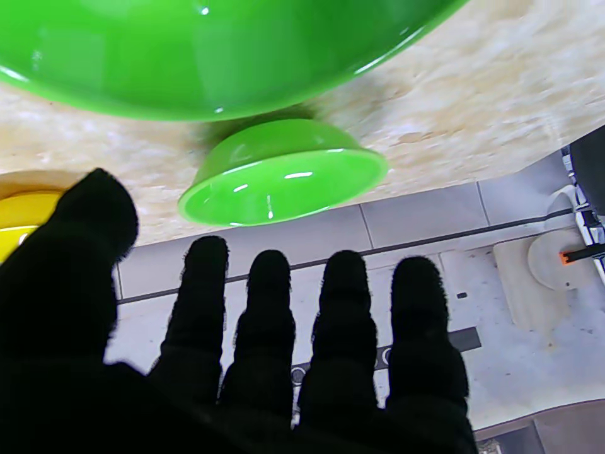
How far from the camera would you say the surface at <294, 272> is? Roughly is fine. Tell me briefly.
Roughly 64 cm.
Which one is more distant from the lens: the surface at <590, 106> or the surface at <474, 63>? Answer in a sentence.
It would be the surface at <590, 106>.
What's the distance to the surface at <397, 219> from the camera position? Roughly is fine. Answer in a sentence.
It's 69 cm away.
